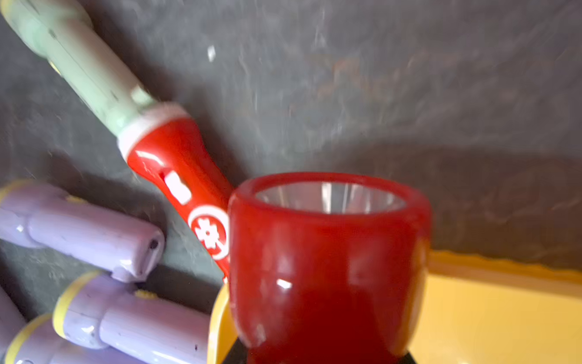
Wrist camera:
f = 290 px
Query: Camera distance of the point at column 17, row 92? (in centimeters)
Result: approximately 28 centimeters
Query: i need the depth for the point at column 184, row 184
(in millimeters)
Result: approximately 185 millimeters
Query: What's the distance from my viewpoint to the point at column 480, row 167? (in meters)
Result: approximately 0.16 meters
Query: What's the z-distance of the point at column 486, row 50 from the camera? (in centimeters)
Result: approximately 16 centimeters
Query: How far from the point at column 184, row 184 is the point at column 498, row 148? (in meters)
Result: approximately 0.19 meters
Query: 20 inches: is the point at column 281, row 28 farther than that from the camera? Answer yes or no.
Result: no
